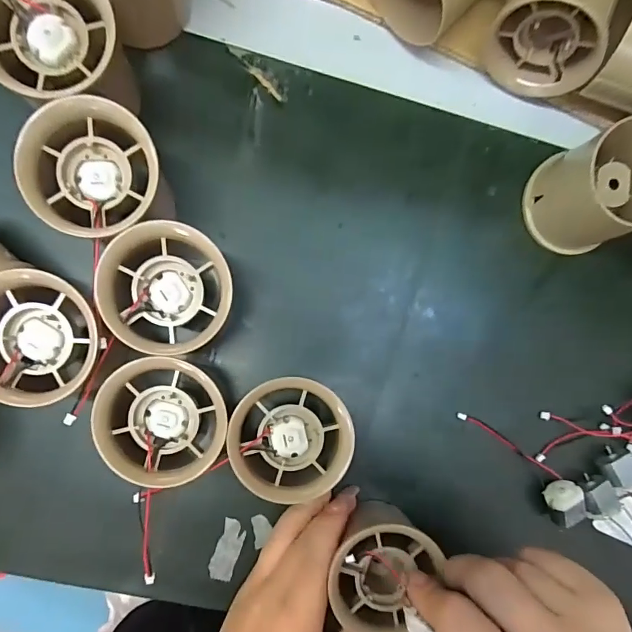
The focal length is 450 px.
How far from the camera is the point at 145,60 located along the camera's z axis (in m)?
0.256

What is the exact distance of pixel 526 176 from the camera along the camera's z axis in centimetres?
27.0

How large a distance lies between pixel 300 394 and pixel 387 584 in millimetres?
105

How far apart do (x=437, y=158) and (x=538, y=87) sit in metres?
0.059

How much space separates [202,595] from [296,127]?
0.260 metres

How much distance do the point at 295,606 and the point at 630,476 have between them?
0.202m

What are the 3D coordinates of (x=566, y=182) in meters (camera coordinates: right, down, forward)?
(0.132, -0.067, 0.253)

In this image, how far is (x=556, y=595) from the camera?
0.507ft

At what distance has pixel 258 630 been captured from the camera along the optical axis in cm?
18.6

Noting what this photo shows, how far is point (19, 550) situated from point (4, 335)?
146 millimetres

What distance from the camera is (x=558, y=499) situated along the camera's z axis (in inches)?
9.42

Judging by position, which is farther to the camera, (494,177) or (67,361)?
(494,177)

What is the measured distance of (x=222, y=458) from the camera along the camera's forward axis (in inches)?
7.41

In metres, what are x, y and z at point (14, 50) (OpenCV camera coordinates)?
(-0.124, -0.105, 0.203)

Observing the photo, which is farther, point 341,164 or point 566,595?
point 341,164

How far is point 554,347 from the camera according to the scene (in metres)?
0.272

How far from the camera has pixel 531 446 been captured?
0.861ft

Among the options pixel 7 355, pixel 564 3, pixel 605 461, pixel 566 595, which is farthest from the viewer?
pixel 605 461

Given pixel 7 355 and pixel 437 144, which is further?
pixel 437 144

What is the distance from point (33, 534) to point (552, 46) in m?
0.395

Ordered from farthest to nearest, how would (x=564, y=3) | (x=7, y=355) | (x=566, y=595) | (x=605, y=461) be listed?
1. (x=605, y=461)
2. (x=564, y=3)
3. (x=7, y=355)
4. (x=566, y=595)

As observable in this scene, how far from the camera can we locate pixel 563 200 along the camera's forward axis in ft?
0.835

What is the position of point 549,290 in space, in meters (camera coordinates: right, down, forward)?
(0.138, -0.012, 0.273)
